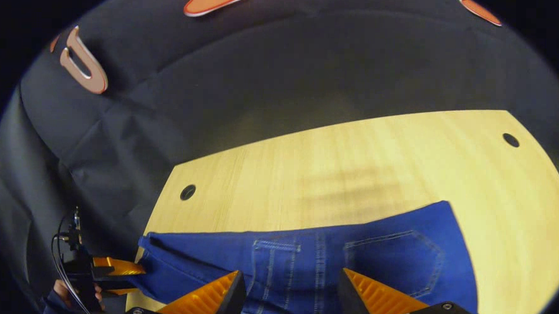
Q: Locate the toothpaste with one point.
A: Toothpaste not found.
Q: Locate the jeans with one point.
A: (315, 260)
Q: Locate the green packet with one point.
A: Not found.
